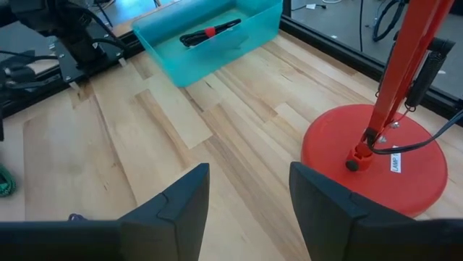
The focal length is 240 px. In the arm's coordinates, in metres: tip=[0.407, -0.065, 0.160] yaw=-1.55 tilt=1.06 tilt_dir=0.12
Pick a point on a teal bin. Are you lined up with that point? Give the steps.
Teal bin: at (187, 62)
Spot straight below the gripper: (269, 255)
Offset right in the image ≈ -0.103 m
Offset up in the image ≈ 0.283 m
Image right, in the arm's axes = (cos(yaw), sin(yaw)) = (cos(-1.55), sin(-1.55)) = (0.021, -1.000)
Image up, in the arm's axes = (-sin(yaw), cos(yaw)) = (1.000, 0.021)
Move = offset right × image right + offset up × image up = -0.103 × (0.021, -1.000) + 0.283 × (1.000, 0.021) = (0.281, 0.109) m
New position = tip + move = (0.407, -0.065) + (0.281, 0.109) = (0.688, 0.044) m
Length of the move = √(0.281² + 0.109²) = 0.301 m
Lined up (within 0.02 m)? 0.301 ≥ 0.02, so no
